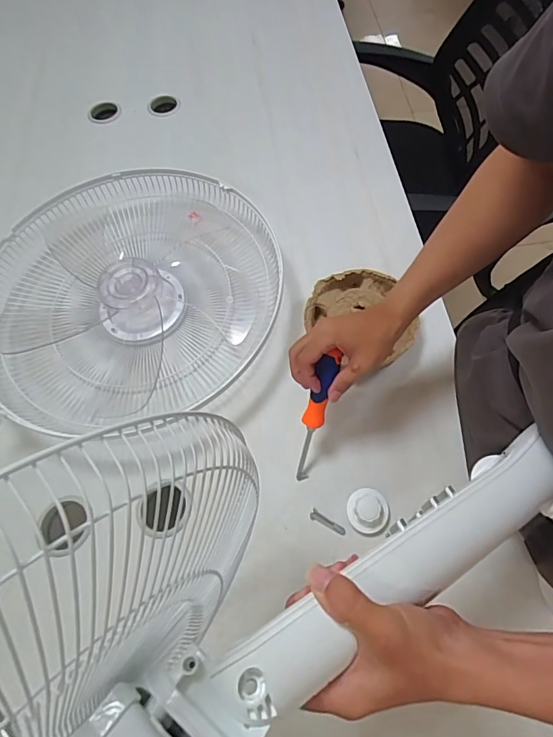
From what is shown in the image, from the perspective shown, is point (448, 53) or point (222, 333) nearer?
point (222, 333)

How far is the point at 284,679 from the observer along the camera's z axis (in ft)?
1.016

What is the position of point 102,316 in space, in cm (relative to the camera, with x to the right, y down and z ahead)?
(-26.2, -8.3, 70.6)

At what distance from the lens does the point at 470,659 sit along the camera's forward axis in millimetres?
306

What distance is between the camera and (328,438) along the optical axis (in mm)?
633

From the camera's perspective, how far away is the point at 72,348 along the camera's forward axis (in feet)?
2.261

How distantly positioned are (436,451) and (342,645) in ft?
1.113

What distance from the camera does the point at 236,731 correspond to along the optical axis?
0.306m

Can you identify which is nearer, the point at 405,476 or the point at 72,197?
the point at 405,476

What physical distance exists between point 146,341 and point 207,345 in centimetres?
9.2

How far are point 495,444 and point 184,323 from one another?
18.26 inches

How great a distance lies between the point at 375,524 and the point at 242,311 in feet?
1.145

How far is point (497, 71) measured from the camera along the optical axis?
0.304m

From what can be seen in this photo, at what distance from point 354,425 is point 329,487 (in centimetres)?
9.1

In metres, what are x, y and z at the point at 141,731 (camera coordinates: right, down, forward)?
(-0.073, 0.198, 0.287)

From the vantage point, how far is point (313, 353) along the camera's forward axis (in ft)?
1.706

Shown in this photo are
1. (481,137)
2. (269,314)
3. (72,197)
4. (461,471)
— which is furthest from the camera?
(481,137)

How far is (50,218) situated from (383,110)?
144.4 centimetres

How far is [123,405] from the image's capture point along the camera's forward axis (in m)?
0.661

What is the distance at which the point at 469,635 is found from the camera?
322mm

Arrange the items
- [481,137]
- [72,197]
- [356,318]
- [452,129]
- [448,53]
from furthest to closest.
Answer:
1. [452,129]
2. [448,53]
3. [481,137]
4. [72,197]
5. [356,318]

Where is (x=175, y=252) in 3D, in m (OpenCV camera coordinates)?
(-0.168, -0.198, 0.756)

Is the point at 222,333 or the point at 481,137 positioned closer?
the point at 222,333
